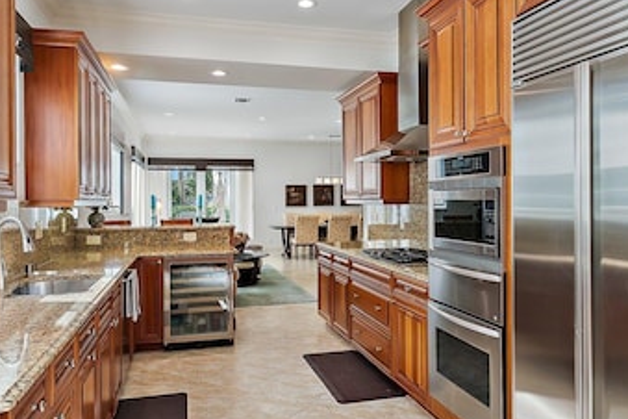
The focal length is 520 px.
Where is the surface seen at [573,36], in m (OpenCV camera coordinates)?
(0.97, -0.65, 1.92)

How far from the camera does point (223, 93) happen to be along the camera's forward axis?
7273mm

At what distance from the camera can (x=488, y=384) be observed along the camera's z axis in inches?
99.0

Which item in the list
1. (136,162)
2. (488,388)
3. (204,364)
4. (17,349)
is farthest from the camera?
(136,162)

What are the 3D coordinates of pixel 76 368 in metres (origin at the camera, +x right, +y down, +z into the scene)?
(-0.95, 0.64, 2.14)

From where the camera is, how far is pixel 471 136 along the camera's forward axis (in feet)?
8.74

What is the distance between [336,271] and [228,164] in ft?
26.4

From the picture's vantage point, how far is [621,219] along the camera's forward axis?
169 cm

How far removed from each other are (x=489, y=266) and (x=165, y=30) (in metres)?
3.27

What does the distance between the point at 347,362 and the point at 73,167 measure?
2598 mm

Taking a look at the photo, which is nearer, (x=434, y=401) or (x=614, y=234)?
(x=614, y=234)

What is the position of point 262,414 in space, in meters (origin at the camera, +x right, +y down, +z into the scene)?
(-0.33, 1.30, 3.36)

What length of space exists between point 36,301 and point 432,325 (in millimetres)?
2080

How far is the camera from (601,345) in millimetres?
1781

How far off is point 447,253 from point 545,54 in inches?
46.3

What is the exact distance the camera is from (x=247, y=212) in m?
12.8

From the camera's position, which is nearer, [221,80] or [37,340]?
[37,340]

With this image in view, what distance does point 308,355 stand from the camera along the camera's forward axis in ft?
15.1

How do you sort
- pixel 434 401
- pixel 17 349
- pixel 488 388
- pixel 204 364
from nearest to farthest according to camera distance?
pixel 17 349 → pixel 488 388 → pixel 434 401 → pixel 204 364

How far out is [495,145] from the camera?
244cm

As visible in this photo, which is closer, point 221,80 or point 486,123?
point 486,123

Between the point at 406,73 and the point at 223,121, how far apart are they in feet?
21.3

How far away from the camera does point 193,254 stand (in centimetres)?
471
